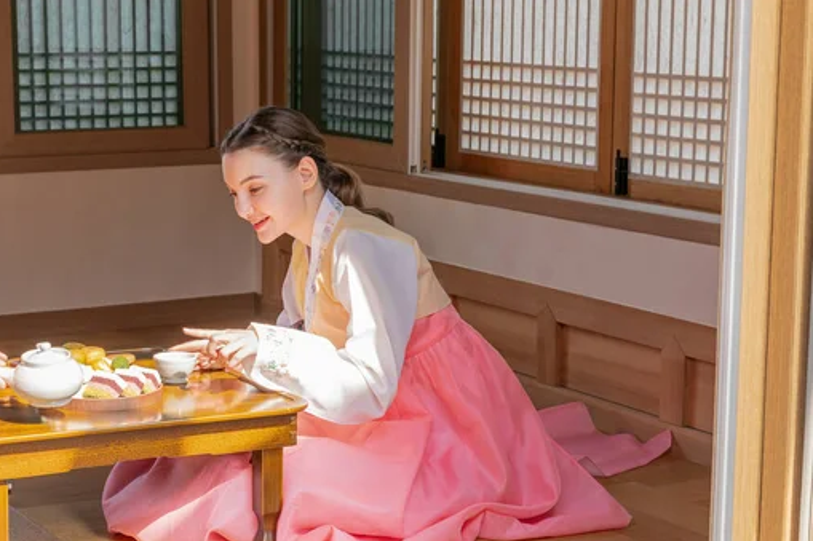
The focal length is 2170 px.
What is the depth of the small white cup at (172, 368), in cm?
476.3
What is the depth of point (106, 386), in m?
4.518
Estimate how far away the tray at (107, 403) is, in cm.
448.3
